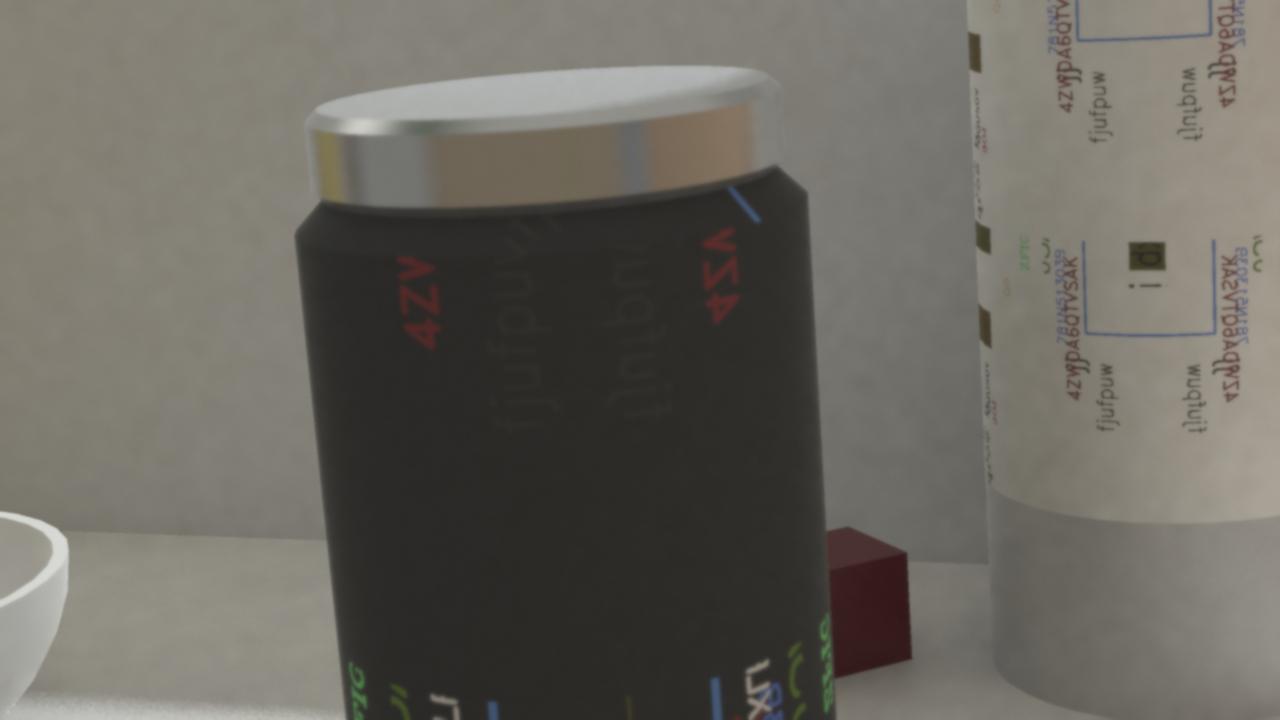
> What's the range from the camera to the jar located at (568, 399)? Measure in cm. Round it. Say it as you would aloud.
thirty-three centimetres
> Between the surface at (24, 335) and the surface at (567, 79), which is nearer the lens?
the surface at (567, 79)
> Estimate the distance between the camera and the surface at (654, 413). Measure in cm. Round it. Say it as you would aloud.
thirty-three centimetres
